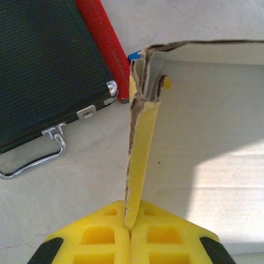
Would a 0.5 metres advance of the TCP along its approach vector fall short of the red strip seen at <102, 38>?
no

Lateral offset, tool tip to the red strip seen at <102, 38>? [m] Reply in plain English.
Measured left/right from the fingertips, the red strip seen at <102, 38> sits 0.040 metres to the left.

